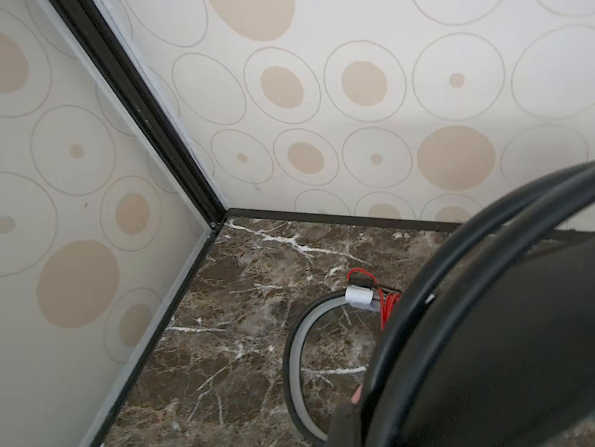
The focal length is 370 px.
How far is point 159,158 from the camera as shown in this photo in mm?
631

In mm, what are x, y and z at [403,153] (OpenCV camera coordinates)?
(151, -93, 497)

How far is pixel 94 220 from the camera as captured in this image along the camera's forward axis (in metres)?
0.550

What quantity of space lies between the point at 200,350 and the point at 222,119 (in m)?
0.306

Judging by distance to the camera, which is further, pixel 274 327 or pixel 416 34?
pixel 274 327

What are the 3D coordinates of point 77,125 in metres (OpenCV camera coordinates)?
(-0.268, -0.116, 0.522)

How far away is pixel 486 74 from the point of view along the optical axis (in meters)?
0.377

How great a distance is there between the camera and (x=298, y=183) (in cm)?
61.9

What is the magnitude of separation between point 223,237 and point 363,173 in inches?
10.31

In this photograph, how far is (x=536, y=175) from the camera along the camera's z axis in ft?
1.448

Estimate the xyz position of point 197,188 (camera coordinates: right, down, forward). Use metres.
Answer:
(-0.163, -0.057, 0.675)

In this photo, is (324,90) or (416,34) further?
(324,90)

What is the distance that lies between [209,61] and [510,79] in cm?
37.4

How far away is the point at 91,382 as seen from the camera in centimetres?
56.0

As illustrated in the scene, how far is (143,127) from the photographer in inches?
23.33

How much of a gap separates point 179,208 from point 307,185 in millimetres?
226

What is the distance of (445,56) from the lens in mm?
381

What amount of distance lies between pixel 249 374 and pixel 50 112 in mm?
376

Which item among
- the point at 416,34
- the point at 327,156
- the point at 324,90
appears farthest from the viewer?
the point at 327,156

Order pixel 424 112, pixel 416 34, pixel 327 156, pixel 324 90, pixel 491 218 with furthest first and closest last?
pixel 327 156 > pixel 324 90 > pixel 424 112 > pixel 416 34 > pixel 491 218

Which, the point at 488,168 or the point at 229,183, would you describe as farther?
the point at 229,183

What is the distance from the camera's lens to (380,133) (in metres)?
0.487

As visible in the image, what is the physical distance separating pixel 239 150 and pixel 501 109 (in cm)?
39.2
